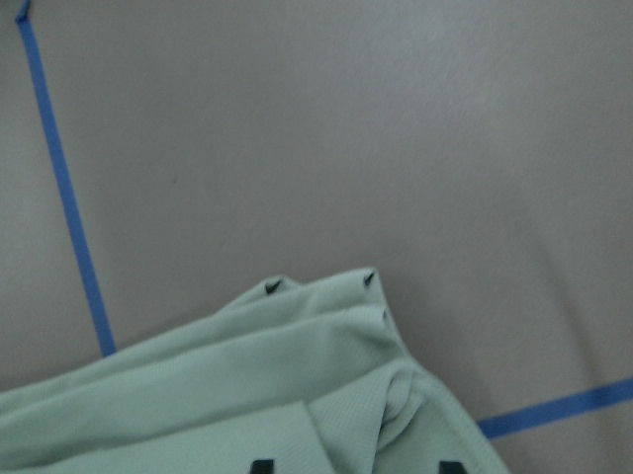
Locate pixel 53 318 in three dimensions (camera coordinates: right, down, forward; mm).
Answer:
(-164, 52, 285)

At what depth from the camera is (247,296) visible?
0.845 feet

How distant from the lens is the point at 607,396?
0.21 m

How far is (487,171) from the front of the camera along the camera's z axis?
23.3cm

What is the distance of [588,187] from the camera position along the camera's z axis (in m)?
0.22

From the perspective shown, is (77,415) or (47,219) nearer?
(77,415)

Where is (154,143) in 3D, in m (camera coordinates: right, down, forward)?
(-0.101, -0.057, 0.284)

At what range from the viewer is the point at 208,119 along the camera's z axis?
0.28 m

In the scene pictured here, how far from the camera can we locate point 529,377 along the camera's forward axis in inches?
8.58

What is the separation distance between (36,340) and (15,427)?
0.05m

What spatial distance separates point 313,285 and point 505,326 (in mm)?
99

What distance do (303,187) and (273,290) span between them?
0.200 feet

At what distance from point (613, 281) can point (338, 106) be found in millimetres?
166

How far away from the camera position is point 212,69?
0.920 feet

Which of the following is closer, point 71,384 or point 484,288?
point 484,288

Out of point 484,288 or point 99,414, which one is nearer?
point 484,288

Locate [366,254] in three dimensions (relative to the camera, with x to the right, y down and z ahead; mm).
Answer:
(26, 10, 246)

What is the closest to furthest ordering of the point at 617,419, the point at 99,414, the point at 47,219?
the point at 617,419 → the point at 99,414 → the point at 47,219

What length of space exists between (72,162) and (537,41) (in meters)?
0.28

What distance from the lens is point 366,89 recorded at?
0.843ft

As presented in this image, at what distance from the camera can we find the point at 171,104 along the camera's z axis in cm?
28.4

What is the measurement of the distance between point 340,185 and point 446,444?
143mm

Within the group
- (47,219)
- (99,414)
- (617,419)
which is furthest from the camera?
(47,219)
